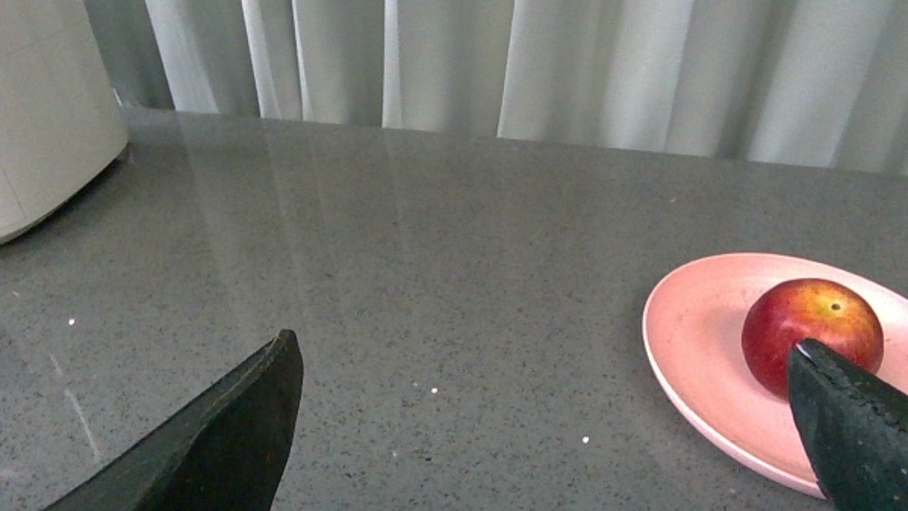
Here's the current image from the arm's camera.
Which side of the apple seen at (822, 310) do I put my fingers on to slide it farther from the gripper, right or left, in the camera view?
left
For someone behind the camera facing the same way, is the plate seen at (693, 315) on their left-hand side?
no
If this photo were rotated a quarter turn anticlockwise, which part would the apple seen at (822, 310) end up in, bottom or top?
top
